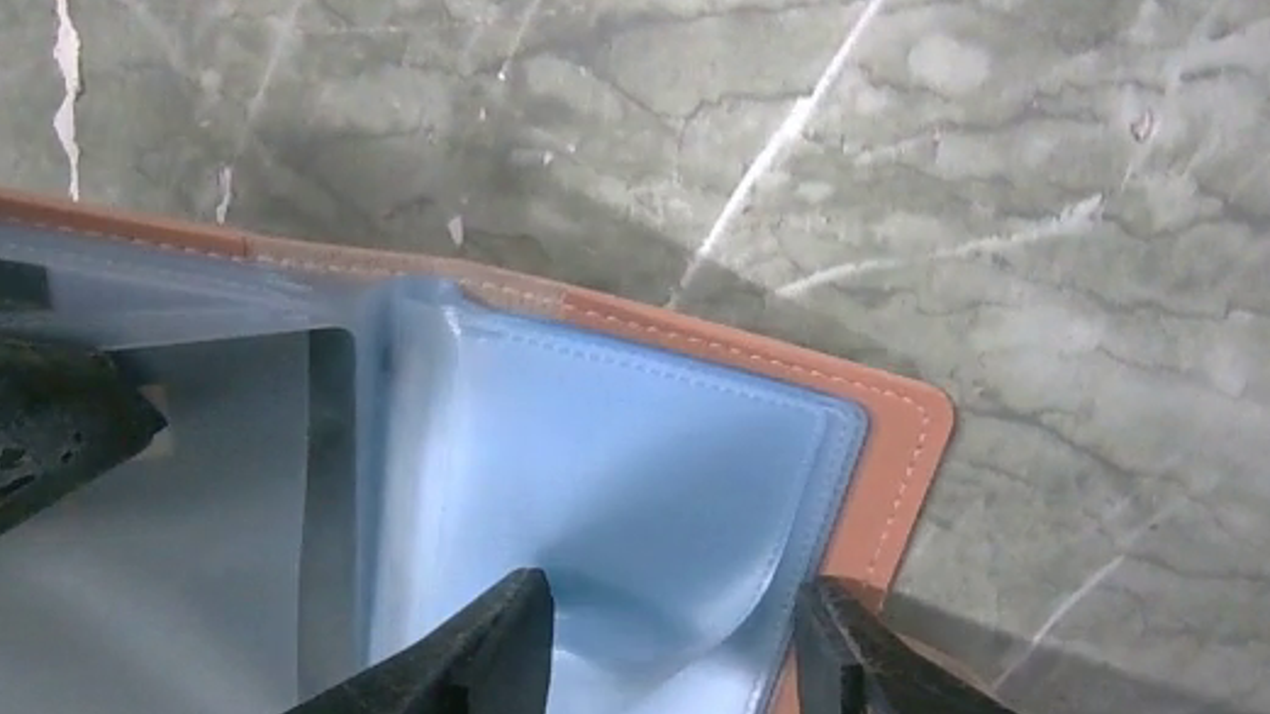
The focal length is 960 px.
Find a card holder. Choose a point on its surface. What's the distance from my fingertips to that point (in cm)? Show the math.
Where the fingertips would meet: at (690, 586), depth: about 14.9 cm
Card holder: at (669, 483), depth: about 14.8 cm
Ahead = object depth - fingertip depth = 14.8 - 14.9 = -0.1 cm
Right of the fingertips: about -0.3 cm
Down from the fingertips: about -1.6 cm
Total distance = sqrt(ahead^2 + right^2 + down^2) = sqrt((-0.1)^2 + (-0.3)^2 + (-1.6)^2) = 1.6 cm
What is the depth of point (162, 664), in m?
0.143
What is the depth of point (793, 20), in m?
0.128
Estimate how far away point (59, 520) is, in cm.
12.6
